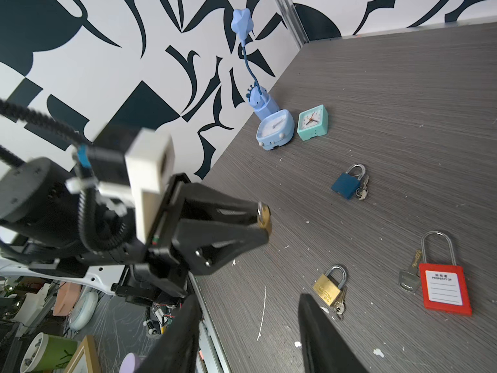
Approaching the key at (x=409, y=281) to sweep it over to the small brass padlock at (x=325, y=288): come at it from the right or left, in camera terms? Answer in JSON.
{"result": "right"}
If the gripper moved a little to the right in this view, would it get closer to the small brass padlock at (x=325, y=288)? Answer in JSON.
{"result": "yes"}
If you cut the photo in half but wanted to keep the key at (x=409, y=281), which half would you keep, left or right? Answer in JSON.
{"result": "right"}
Suppose someone insists the larger padlock at (x=346, y=184) is not farther from the camera than the red padlock at (x=444, y=285). Are they wrong or right? Answer in JSON.
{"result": "wrong"}
To find the larger padlock at (x=346, y=184) in a copy of this photo rotated 180 degrees, should you look on the left or right? Answer in JSON.
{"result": "left"}
Is the red padlock at (x=444, y=285) closer to the left or right edge of the photo? Answer in JSON.
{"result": "right"}
